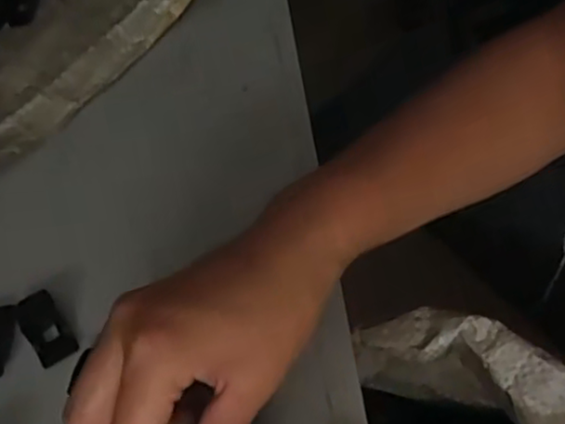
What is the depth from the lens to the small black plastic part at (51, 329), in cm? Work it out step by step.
Edge pixels: (26, 296), (64, 359)
Actual size across the line of sight ≈ 3.6 cm
Apparent size = √((64 - 26)² + (359 - 296)²) = 74 px
Focal length ≈ 660 px
Depth = focal length × actual size / apparent size = 660 × 3.6 / 74 = 32.1 cm
